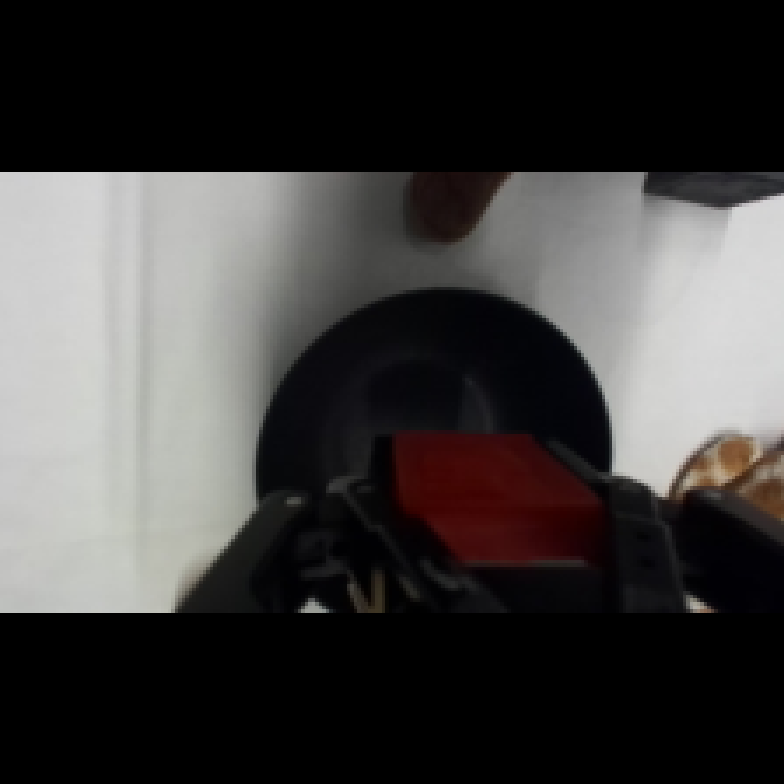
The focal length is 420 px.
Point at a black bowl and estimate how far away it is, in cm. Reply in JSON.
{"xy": [428, 362], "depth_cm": 24.3}
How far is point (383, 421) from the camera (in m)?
0.247
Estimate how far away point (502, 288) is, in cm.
25.1
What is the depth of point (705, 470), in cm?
27.5
